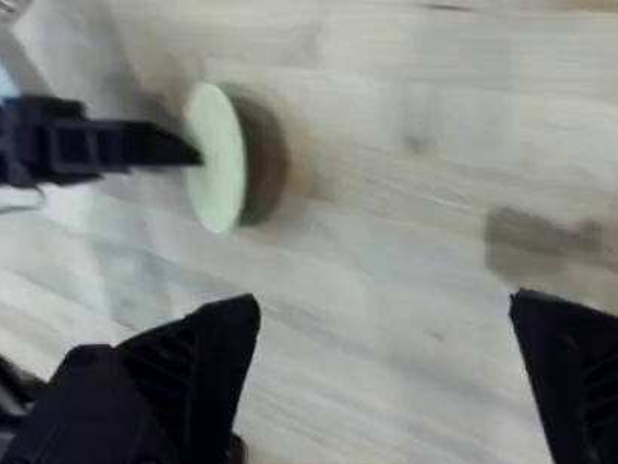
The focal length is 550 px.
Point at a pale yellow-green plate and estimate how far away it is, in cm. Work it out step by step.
Location: (217, 179)
Endpoints: (213, 85), (217, 232)
Size in pixels = √((217 - 213)² + (232 - 85)²) = 147 px
Actual size ≈ 11.3 cm
Distance from the camera = focal length · actual size / size in pixels = 550 · 11.3 / 147 = 42.3 cm
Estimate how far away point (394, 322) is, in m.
0.406
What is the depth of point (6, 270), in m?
0.692
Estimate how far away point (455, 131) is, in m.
0.352
